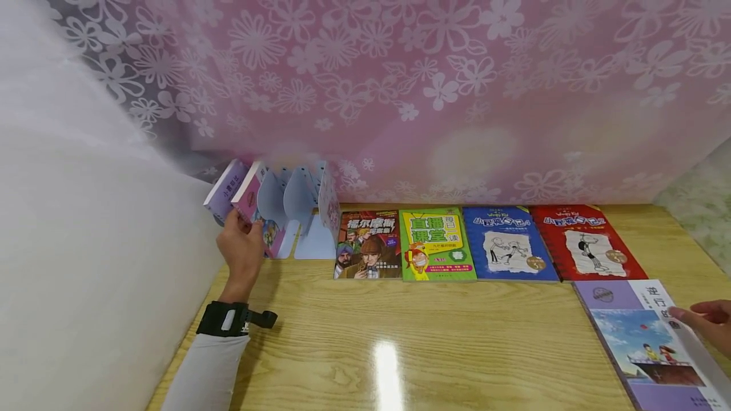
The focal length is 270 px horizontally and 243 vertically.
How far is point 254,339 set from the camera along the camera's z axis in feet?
1.681

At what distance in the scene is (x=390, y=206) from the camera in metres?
0.703

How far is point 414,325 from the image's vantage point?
1.640 ft

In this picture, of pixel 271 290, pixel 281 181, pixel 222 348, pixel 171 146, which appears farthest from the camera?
pixel 281 181

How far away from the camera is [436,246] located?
23.81 inches

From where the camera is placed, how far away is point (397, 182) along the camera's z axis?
23.70 inches

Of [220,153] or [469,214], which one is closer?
[220,153]

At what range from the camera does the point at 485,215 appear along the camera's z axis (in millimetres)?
650

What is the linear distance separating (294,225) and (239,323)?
295mm

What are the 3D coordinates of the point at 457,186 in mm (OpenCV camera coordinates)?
(212, -46, 598)

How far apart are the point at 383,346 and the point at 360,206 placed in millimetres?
364

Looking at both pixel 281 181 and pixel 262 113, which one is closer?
pixel 262 113

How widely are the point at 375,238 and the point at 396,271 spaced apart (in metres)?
0.103

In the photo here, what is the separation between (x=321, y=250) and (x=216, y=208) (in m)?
0.241

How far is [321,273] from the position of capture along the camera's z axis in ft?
1.945

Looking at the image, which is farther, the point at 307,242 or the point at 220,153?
the point at 307,242

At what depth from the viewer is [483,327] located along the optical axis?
485mm

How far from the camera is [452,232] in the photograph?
62.5 cm

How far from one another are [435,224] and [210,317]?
490 millimetres

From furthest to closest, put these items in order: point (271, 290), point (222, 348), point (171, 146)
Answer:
point (271, 290) > point (171, 146) > point (222, 348)

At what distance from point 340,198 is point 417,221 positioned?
19.7 centimetres

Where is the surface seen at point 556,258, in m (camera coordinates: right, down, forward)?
(0.394, 0.118, 0.552)

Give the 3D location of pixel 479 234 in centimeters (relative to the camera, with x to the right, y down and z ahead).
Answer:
(26.6, 7.2, 61.3)
